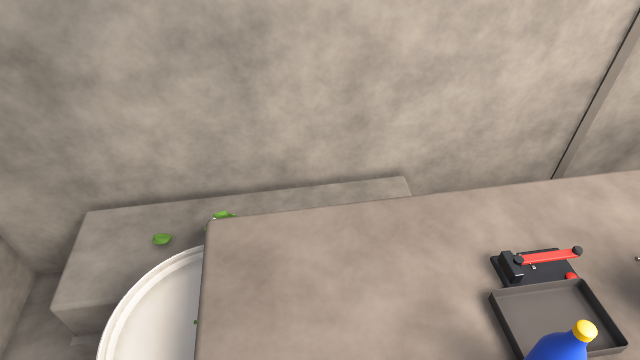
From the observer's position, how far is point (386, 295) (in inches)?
36.16

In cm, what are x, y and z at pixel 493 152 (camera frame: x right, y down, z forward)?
(76.6, -12.1, 175.3)

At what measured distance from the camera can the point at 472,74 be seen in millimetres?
1459

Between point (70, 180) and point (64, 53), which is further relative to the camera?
point (70, 180)

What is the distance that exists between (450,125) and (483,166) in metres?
0.330

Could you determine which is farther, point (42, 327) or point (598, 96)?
point (42, 327)

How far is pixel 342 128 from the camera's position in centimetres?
154.9

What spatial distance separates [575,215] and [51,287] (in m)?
2.132

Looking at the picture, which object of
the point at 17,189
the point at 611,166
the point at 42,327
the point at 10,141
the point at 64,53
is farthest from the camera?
the point at 611,166

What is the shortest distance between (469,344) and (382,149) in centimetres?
94.7

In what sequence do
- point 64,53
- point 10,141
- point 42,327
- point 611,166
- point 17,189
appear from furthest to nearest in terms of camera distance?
point 611,166 → point 42,327 → point 17,189 → point 10,141 → point 64,53

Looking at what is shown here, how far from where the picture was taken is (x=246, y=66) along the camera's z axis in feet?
4.323

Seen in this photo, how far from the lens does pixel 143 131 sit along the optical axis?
1.436 metres

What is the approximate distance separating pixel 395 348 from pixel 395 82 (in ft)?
3.078

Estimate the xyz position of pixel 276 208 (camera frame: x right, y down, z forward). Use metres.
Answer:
(-0.176, 0.115, 1.607)

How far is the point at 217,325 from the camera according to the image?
876mm

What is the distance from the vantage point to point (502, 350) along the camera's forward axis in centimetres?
82.2

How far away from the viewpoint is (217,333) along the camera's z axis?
863mm

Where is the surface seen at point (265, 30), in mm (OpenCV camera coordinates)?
(-171, -468, 1244)

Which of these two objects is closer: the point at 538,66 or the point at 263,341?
the point at 263,341

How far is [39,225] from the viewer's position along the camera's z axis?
1.685 meters

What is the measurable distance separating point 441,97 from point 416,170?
0.374 m

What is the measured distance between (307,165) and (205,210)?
0.454 m
